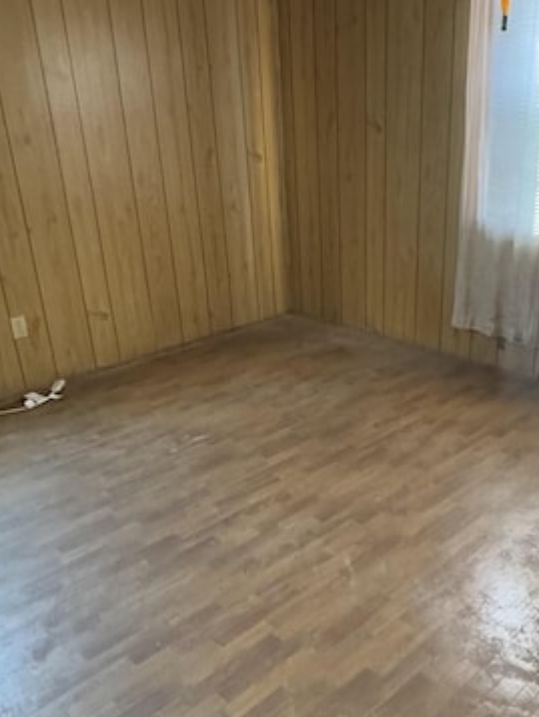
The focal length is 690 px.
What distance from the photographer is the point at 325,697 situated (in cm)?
163

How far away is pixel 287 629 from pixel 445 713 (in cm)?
49

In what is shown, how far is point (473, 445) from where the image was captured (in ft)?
9.11

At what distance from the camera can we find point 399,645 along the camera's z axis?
177 centimetres

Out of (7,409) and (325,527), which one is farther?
(7,409)

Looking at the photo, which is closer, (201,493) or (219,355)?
(201,493)

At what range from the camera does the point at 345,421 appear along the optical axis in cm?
309

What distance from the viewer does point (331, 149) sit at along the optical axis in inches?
161

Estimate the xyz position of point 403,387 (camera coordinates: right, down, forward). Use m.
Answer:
(0.69, 0.16, 3.40)

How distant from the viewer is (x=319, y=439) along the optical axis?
9.64 ft

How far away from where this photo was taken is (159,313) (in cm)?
410

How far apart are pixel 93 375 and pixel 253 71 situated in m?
2.01

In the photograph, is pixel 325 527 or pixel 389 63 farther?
pixel 389 63

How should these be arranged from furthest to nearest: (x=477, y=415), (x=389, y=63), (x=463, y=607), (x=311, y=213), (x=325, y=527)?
(x=311, y=213) > (x=389, y=63) > (x=477, y=415) > (x=325, y=527) > (x=463, y=607)

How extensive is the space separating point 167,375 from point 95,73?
1539 mm

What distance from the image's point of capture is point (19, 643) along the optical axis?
193 centimetres

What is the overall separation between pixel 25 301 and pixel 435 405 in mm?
2081

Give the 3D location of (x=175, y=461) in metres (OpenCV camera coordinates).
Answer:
(-0.37, 0.44, 2.85)

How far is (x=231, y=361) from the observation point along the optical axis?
395cm

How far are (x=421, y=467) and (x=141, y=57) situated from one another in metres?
2.58

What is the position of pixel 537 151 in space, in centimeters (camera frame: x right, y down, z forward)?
(121, -91, 302)

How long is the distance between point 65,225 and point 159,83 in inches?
36.5

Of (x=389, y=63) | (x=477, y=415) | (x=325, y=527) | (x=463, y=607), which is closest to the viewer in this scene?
(x=463, y=607)
